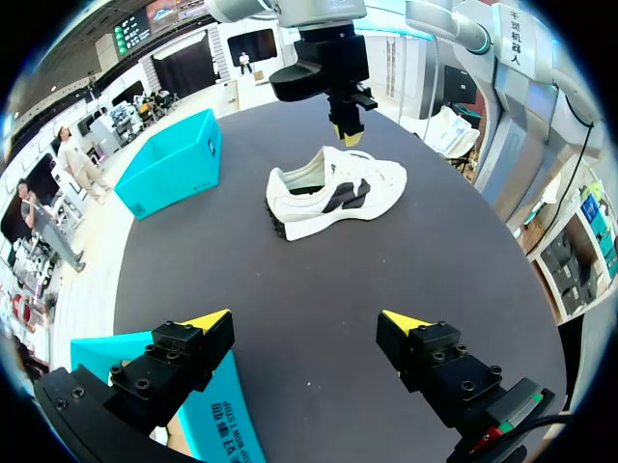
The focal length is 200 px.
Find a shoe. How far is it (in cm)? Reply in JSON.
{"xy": [342, 185], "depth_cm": 31.6}
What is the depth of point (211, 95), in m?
4.46
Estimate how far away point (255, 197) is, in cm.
44.9
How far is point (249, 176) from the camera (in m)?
0.50
